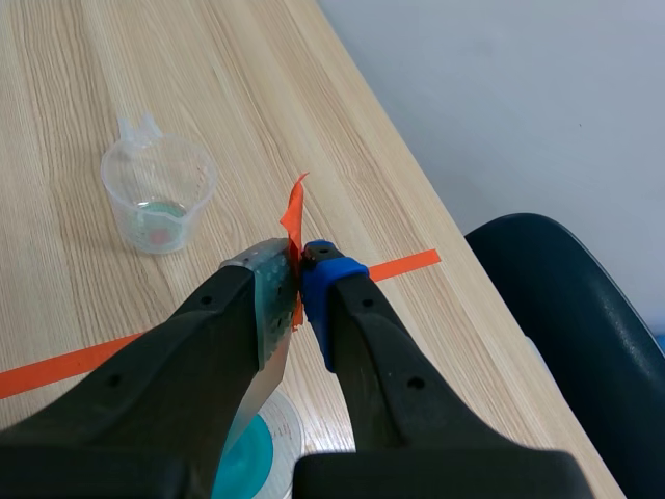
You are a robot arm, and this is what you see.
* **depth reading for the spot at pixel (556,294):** 53.6 centimeters
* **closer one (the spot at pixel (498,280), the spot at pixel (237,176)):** The spot at pixel (237,176)
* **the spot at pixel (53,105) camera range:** 44.6 centimeters
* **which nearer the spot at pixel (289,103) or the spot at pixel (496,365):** The spot at pixel (496,365)
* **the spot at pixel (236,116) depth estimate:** 53.5 centimeters
